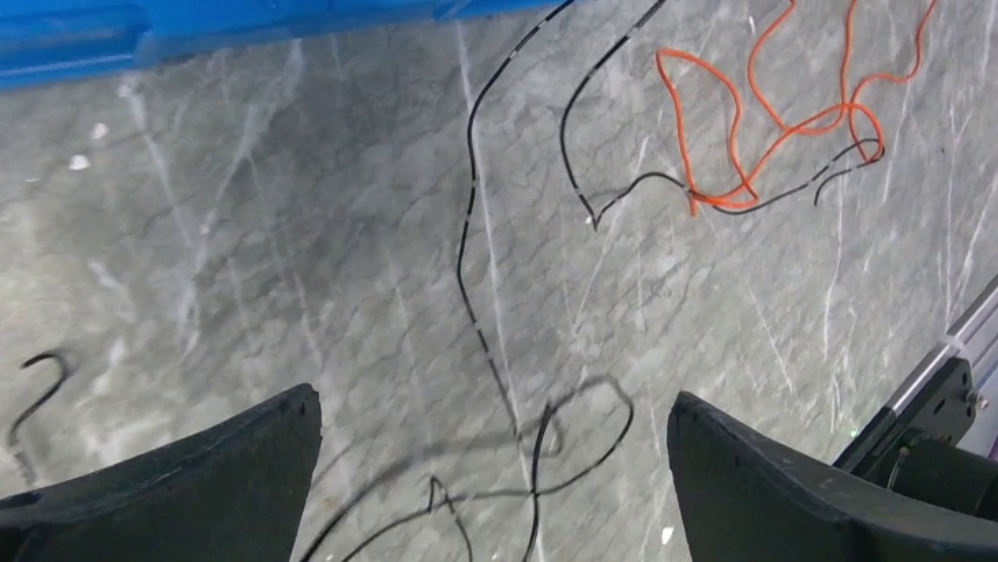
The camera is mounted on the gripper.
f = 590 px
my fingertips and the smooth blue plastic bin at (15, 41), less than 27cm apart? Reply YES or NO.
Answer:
YES
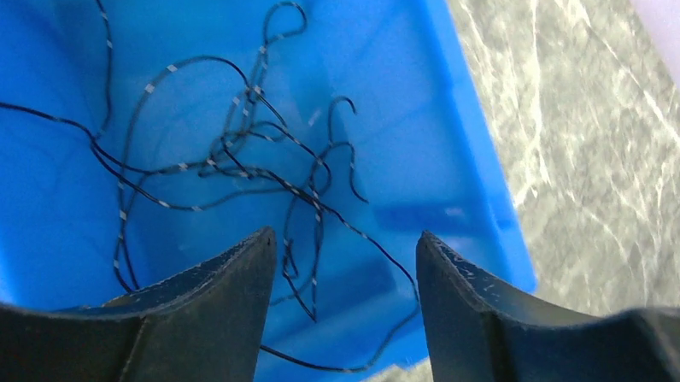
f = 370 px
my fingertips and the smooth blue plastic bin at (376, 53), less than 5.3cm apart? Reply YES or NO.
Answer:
NO
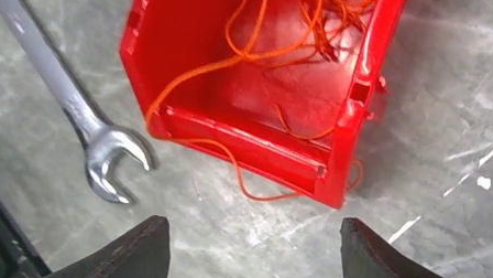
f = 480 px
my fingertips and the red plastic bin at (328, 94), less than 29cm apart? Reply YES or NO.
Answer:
YES
